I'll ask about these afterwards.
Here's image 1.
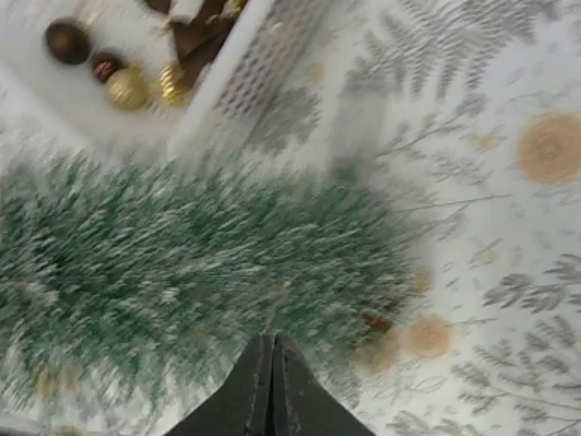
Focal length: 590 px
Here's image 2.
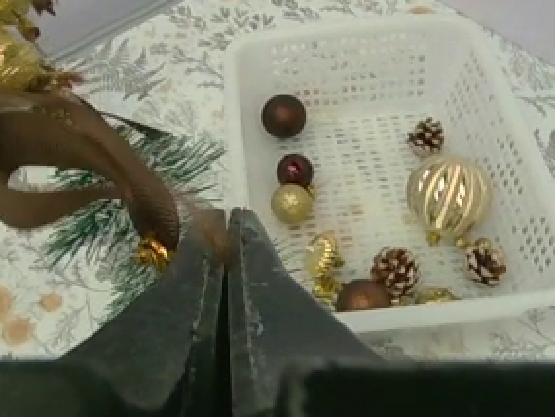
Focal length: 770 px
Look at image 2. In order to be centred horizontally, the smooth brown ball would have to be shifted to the left.
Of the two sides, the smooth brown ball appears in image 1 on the left.
